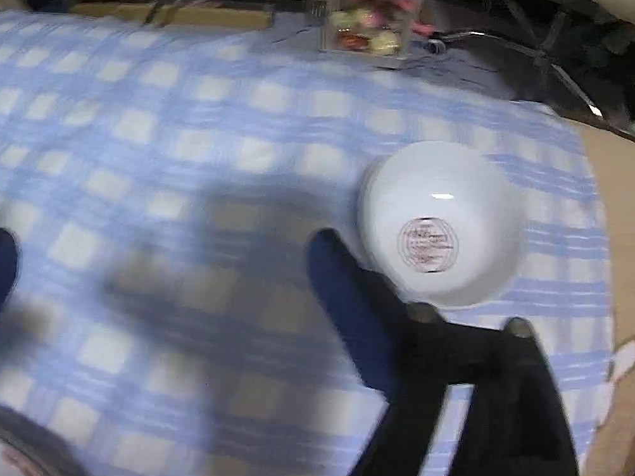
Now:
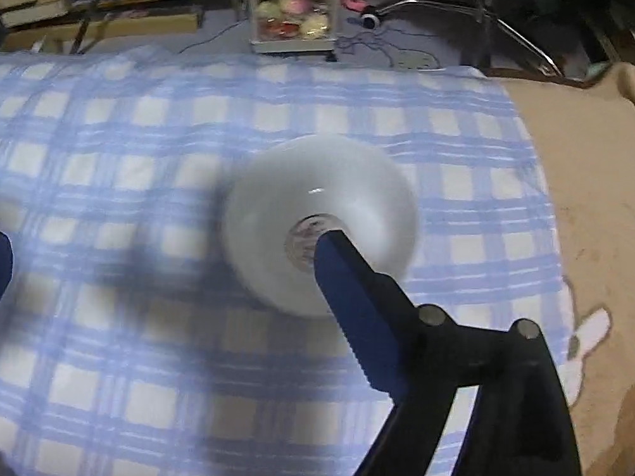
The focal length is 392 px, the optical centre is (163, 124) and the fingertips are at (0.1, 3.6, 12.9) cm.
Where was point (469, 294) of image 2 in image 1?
[540, 307]
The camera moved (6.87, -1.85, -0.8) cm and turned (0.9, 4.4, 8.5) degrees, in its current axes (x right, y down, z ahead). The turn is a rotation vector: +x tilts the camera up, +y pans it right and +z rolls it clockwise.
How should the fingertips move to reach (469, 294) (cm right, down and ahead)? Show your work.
Match in image 1: (540, 307)
Lens distortion: too large to triangulate
Depth ≈ 17.6 cm
Right of the camera ≈ 19.7 cm
Down from the camera ≈ 10.9 cm
From the fingertips = (right, down, depth) - fingertips = (19.7, 10.9, 17.6) - (0.1, 3.6, 12.9) = (19.6, 7.3, 4.7) cm
If I closed now, would that point be between the fingertips? no
